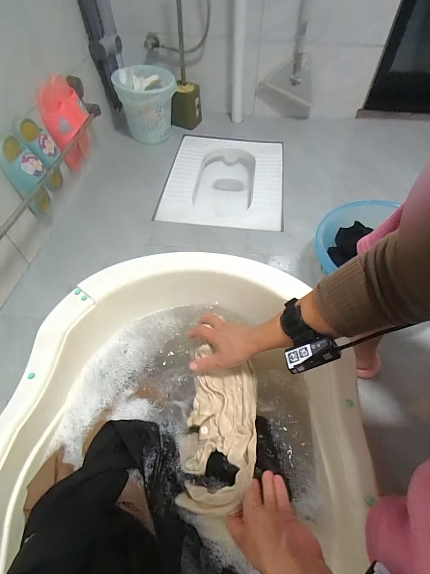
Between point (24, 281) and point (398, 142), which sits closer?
point (24, 281)

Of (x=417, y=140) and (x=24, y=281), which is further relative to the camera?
(x=417, y=140)

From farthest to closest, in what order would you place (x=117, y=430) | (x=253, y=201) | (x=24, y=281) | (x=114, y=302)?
(x=253, y=201), (x=24, y=281), (x=114, y=302), (x=117, y=430)

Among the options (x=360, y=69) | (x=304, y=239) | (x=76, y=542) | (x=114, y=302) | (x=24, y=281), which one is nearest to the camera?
(x=76, y=542)

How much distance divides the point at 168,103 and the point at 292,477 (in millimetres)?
1333

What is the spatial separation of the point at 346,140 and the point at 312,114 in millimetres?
197

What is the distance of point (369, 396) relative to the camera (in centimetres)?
62.1

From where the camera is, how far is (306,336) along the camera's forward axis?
1.332 feet

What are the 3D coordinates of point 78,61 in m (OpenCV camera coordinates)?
(-0.462, -0.764, 1.063)

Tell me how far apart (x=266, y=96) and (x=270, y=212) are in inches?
27.98

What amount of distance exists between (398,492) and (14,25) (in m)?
1.385

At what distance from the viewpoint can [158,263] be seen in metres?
0.588

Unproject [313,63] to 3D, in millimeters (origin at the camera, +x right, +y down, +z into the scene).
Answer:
(416, -932, 1264)

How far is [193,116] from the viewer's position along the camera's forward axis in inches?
54.75

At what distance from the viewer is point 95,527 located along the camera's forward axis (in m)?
0.367

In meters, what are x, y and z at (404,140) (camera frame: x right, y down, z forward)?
(0.859, -0.659, 1.326)

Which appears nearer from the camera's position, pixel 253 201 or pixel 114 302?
pixel 114 302

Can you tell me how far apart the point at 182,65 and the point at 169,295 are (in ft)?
4.215

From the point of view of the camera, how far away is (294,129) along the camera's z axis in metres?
1.377

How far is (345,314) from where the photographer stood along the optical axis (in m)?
0.352

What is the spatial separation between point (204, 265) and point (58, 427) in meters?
0.372

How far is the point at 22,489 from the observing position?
40.5cm

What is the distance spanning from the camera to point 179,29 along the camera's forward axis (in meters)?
1.256
